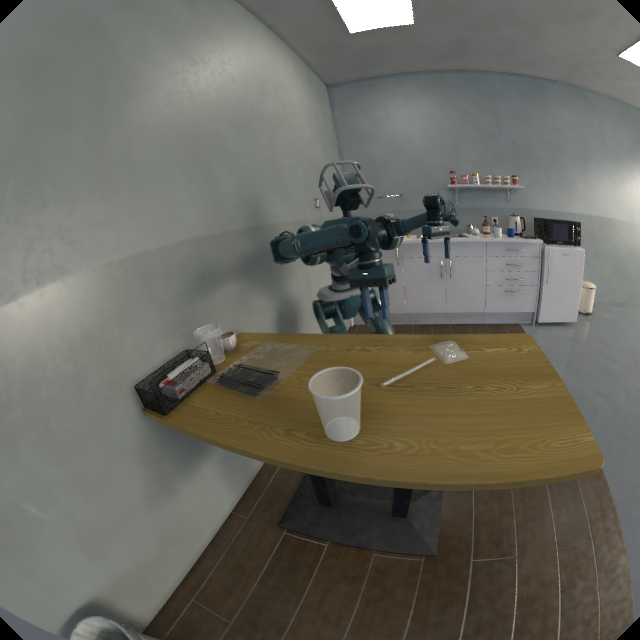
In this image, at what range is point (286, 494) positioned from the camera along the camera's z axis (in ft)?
3.625

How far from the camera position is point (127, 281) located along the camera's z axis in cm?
65.4

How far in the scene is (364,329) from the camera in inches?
110.74

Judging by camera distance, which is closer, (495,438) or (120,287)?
(495,438)

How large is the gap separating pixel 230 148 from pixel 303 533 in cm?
181.7

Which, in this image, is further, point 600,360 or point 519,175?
point 519,175

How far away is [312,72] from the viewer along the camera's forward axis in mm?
1977

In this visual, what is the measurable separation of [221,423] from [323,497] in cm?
65.5

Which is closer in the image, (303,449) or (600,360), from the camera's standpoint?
(303,449)

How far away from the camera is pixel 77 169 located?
1.401 feet

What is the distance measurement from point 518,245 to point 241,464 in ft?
9.310

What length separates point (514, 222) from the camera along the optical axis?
2111 millimetres

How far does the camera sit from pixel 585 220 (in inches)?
73.62

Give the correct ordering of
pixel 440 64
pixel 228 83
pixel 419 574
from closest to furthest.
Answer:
1. pixel 419 574
2. pixel 228 83
3. pixel 440 64

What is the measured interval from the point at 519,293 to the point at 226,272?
2.637 metres

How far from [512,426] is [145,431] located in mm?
1030

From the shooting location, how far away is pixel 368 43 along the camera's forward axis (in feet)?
4.821

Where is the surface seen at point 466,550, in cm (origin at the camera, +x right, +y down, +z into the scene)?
(58.7, 92.4, 64.4)

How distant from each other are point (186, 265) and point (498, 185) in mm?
2908

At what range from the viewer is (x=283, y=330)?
5.169ft

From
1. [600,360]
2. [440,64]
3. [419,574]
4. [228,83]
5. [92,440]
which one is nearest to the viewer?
[92,440]

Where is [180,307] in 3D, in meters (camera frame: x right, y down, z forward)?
(-0.508, -0.046, 0.865)

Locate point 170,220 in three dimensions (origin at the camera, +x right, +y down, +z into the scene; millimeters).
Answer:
(-539, -359, 795)
